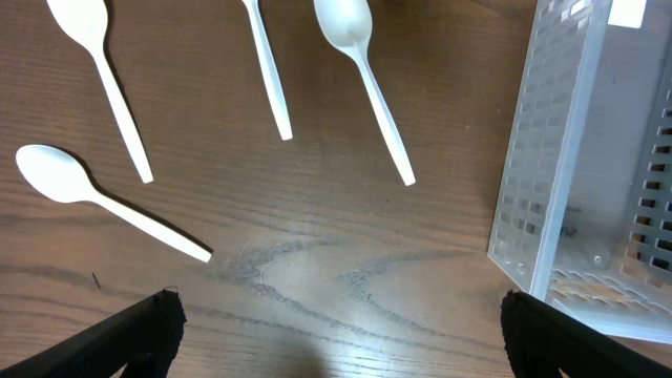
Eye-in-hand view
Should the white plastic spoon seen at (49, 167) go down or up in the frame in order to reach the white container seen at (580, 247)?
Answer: Down.
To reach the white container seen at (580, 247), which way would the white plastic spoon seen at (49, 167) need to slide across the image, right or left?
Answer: Right.
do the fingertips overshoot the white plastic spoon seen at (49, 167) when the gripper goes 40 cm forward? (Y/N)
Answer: Y.
